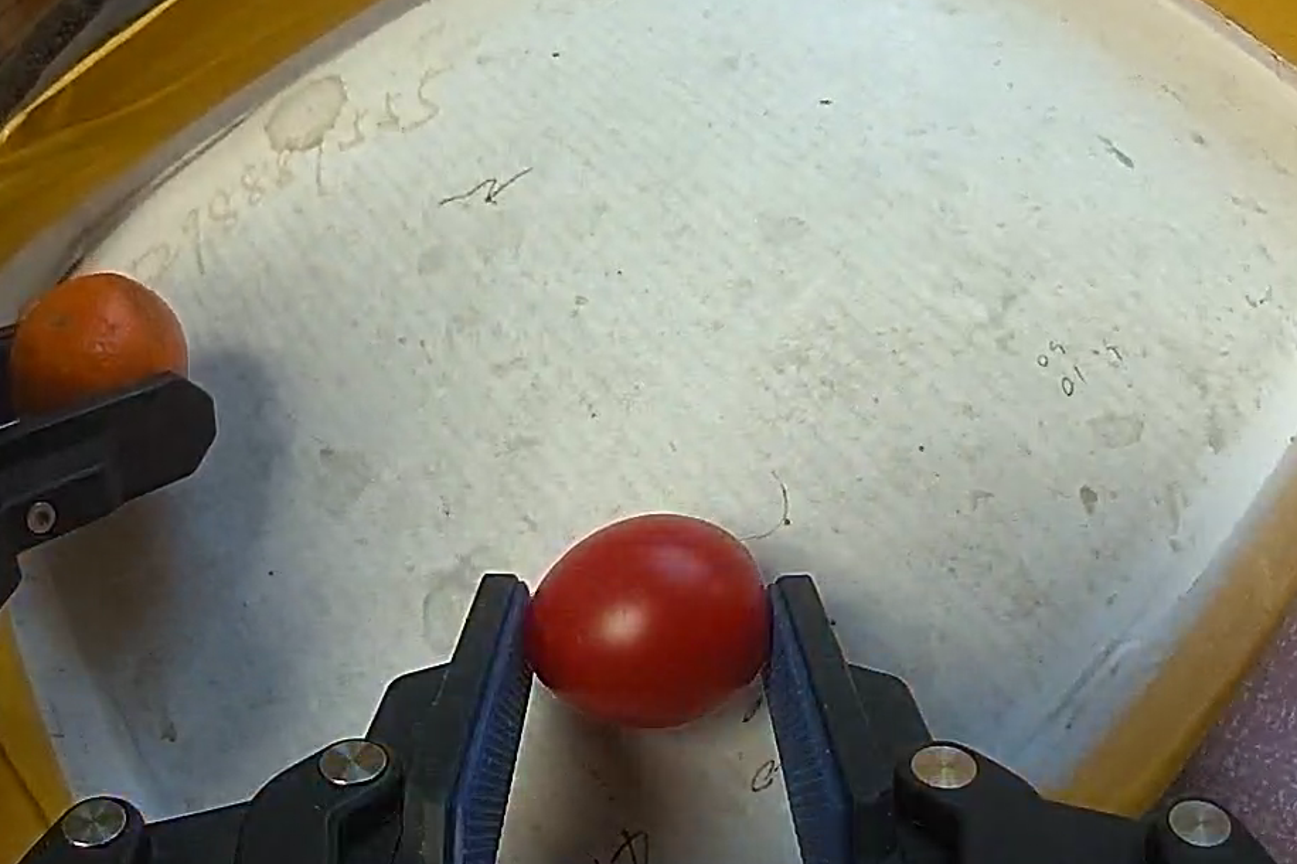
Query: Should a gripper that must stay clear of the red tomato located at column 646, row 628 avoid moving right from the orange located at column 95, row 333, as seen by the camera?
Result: yes
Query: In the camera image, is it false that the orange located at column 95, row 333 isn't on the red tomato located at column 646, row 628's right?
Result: no
